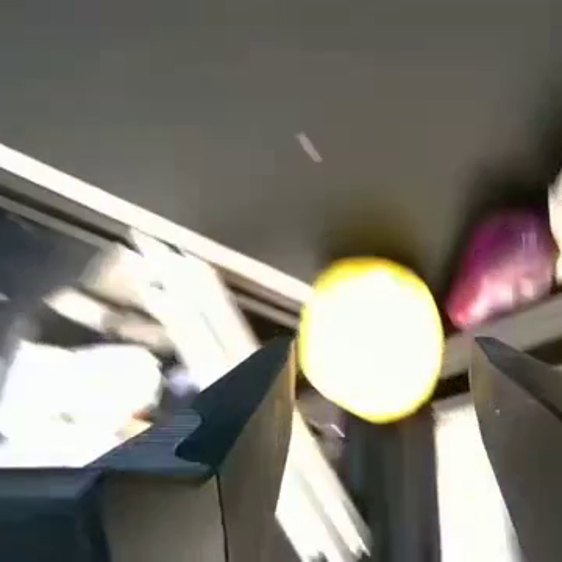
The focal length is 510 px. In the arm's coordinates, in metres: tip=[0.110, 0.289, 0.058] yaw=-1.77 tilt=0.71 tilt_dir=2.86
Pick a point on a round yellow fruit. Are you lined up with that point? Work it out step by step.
Round yellow fruit: at (372, 330)
Where the gripper would land if lowered vertically: (404, 128)
Offset right in the picture ≈ -0.005 m
Offset up in the picture ≈ -0.063 m
Picture right, in the arm's axes = (cos(yaw), sin(yaw)) = (cos(-1.77), sin(-1.77)) = (-0.198, -0.980)
Picture up, in the arm's axes = (-sin(yaw), cos(yaw)) = (0.980, -0.198)
Move = offset right × picture right + offset up × picture up = -0.005 × (-0.198, -0.980) + (-0.063) × (0.980, -0.198) = (-0.061, 0.017) m
Goal = tip + move = (0.110, 0.289) + (-0.061, 0.017) = (0.049, 0.306) m
Distance to move = √((-0.061)² + 0.017²) = 0.063 m
Lined up (within 0.02 m)? 0.063 ≥ 0.02, so no
